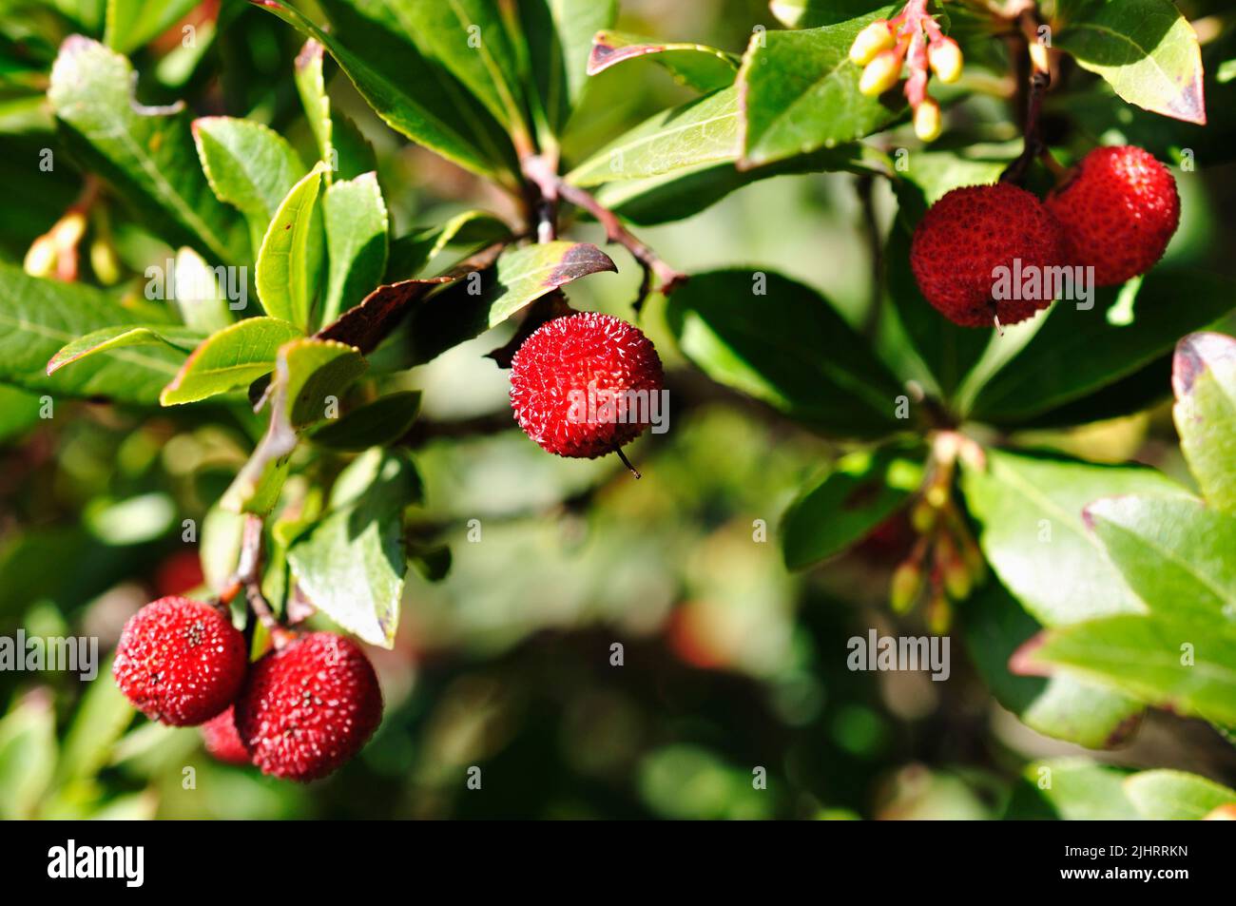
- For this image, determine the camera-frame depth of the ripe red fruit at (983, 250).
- 18.8 centimetres.
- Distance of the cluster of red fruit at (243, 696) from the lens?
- 20.8 centimetres.
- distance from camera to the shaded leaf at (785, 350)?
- 23.9 centimetres.
